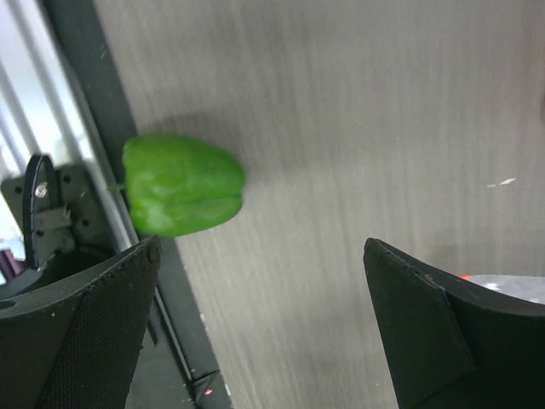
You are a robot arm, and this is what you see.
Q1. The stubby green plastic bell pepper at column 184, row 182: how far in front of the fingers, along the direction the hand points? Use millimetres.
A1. Something like 78 mm.

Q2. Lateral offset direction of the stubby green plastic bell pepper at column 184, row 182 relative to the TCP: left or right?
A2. Confirmed: left.

